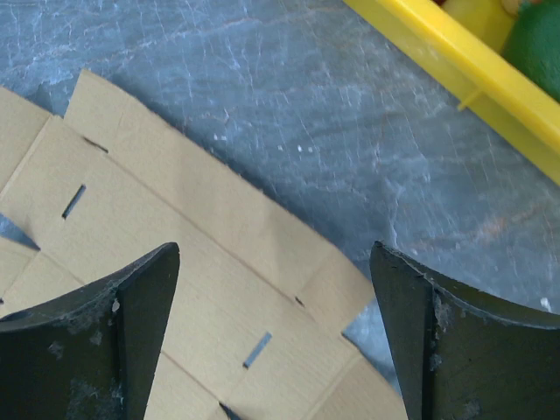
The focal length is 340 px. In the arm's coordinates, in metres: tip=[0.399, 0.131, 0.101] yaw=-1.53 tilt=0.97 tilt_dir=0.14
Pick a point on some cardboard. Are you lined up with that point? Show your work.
Cardboard: pixel (259, 275)
Going straight down, the gripper lands at: (290, 246)
Gap right in the image ≈ -0.023 m
Gap up in the image ≈ -0.019 m
Image right, in the arm's axes = (cos(yaw), sin(yaw)) = (cos(-1.53), sin(-1.53)) = (0.041, -0.999)
Image up, in the arm's axes = (-sin(yaw), cos(yaw)) = (0.999, 0.041)
Move = gap right × image right + gap up × image up = -0.023 × (0.041, -0.999) + (-0.019) × (0.999, 0.041) = (-0.020, 0.022) m
Goal = tip + move = (0.399, 0.131) + (-0.020, 0.022) = (0.379, 0.153) m
Length of the move = √((-0.020)² + 0.022²) = 0.030 m
Lined up (within 0.02 m)? 0.030 ≥ 0.02, so no
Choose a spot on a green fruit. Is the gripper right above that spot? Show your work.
Green fruit: pixel (531, 50)
Going straight down, the gripper lands at: (290, 246)
Gap right in the image ≈ 0.129 m
Gap up in the image ≈ 0.100 m
Image right, in the arm's axes = (cos(yaw), sin(yaw)) = (cos(-1.53), sin(-1.53)) = (0.041, -0.999)
Image up, in the arm's axes = (-sin(yaw), cos(yaw)) = (0.999, 0.041)
Move = gap right × image right + gap up × image up = 0.129 × (0.041, -0.999) + 0.100 × (0.999, 0.041) = (0.105, -0.125) m
Goal = tip + move = (0.399, 0.131) + (0.105, -0.125) = (0.504, 0.006) m
Length of the move = √(0.105² + (-0.125)²) = 0.163 m
Lined up (within 0.02 m)? 0.163 ≥ 0.02, so no
